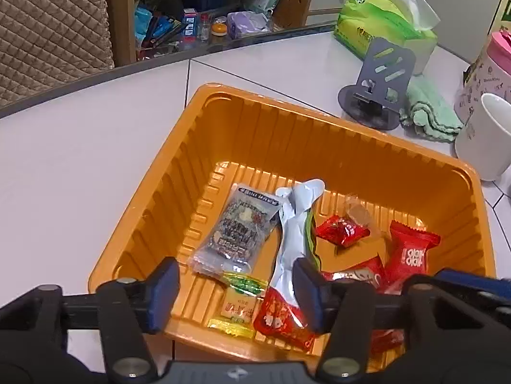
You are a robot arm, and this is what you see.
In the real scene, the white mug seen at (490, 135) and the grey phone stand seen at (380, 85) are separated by 0.148 m, point to point.
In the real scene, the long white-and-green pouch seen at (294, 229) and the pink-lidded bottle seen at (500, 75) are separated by 0.382 m, point to point.
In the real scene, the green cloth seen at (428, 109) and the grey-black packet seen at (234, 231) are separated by 0.302 m, point to point.
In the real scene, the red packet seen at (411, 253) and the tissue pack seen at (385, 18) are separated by 0.366 m, point to point.
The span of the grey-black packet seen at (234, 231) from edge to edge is 0.040 m.
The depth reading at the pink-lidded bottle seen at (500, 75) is 0.383 m.
